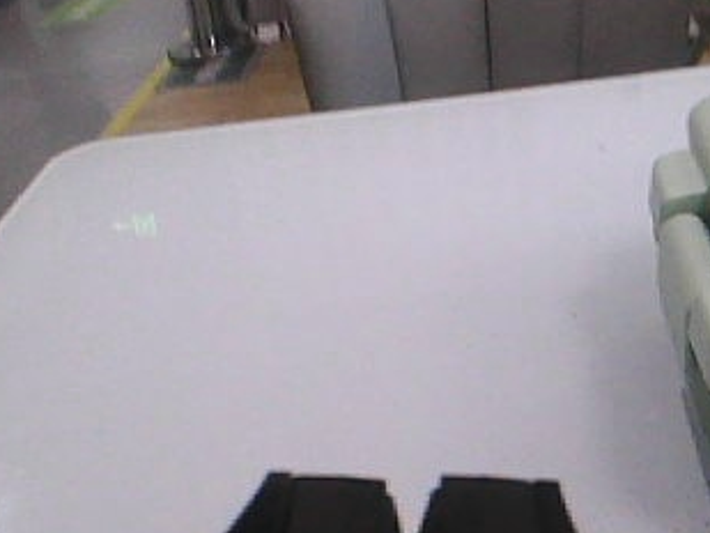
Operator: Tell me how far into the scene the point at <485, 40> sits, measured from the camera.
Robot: Roughly 1503mm.
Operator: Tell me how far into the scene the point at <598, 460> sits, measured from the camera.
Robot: Roughly 470mm.
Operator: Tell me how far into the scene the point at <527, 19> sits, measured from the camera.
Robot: Roughly 1484mm.
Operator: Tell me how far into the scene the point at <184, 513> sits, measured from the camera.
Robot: Roughly 484mm.
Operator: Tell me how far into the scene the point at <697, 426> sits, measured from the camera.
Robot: Roughly 475mm.
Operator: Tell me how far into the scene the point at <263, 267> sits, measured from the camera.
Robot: Roughly 689mm.
